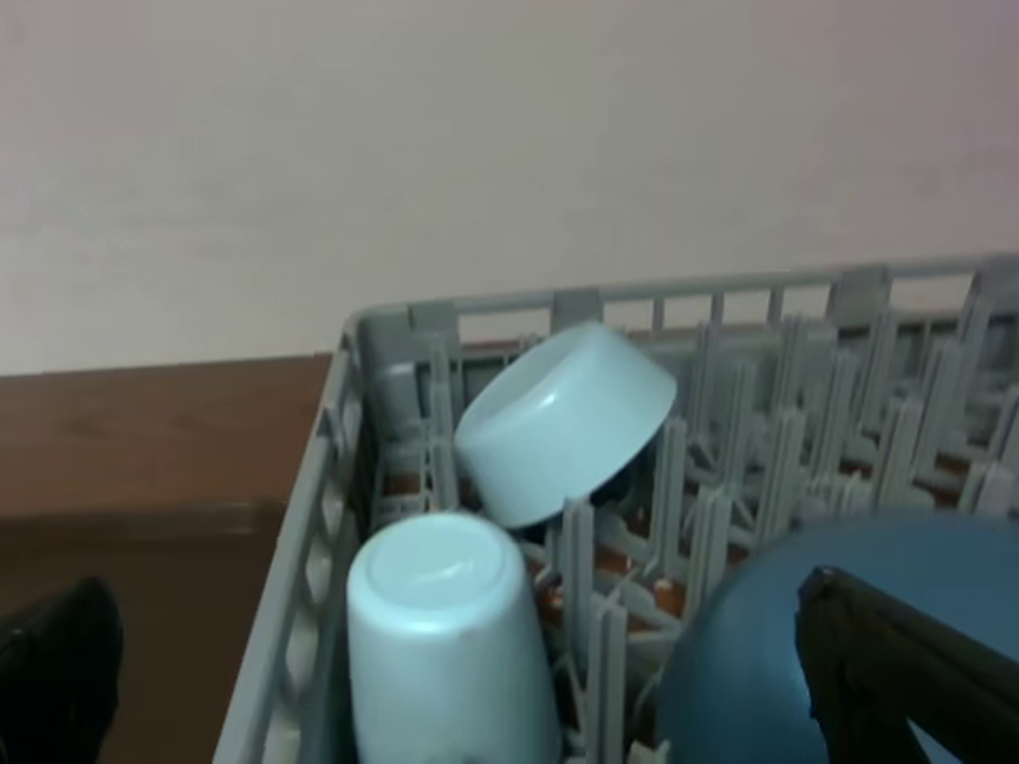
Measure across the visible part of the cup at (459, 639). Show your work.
True span ≈ 6.0 cm
Edge pixels: (348, 645), (539, 635)
Apparent span = √((539 - 348)² + (645 - 635)²) = 191 px
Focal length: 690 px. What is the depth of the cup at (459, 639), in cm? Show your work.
Depth = focal length × true span / apparent span = 690 × 6.0 / 191 = 21.7 cm
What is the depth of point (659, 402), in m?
0.316
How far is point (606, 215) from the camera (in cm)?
57.4
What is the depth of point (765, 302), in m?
0.474
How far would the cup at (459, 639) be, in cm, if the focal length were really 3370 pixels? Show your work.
Depth = focal length × true span / apparent span = 3370 × 6.0 / 191 = 105.9 cm
